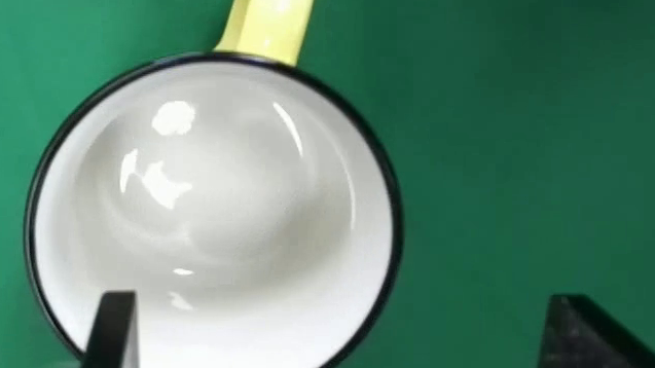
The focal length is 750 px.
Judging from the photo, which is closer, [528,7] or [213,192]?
[213,192]

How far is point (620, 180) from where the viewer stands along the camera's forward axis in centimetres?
29.1

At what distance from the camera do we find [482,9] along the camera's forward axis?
26.7cm

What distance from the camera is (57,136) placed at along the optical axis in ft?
0.541

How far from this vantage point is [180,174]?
0.761 ft

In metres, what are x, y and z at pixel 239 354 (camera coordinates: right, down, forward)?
(-0.025, 0.049, 0.212)

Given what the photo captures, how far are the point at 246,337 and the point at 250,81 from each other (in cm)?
7.8

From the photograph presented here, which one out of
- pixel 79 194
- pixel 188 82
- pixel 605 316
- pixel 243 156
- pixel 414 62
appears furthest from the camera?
pixel 414 62

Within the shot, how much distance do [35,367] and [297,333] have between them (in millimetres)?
119

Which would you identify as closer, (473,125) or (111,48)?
(111,48)

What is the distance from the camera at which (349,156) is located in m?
0.201

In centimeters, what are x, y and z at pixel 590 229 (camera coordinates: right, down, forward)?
(9.4, 1.7, 29.4)

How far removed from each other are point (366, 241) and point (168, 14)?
0.104m

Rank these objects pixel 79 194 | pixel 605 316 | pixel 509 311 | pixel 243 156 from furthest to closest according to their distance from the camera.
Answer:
1. pixel 509 311
2. pixel 243 156
3. pixel 79 194
4. pixel 605 316

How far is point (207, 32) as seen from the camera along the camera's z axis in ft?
0.828

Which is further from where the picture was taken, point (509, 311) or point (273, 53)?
point (509, 311)

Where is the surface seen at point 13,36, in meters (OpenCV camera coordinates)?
(-0.104, -0.050, 0.241)

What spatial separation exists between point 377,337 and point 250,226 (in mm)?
82

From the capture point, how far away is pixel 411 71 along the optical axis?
26.8 centimetres

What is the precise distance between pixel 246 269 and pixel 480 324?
105 mm

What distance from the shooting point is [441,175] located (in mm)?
279

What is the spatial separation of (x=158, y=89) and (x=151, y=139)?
0.135ft

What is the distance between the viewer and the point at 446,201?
0.926ft
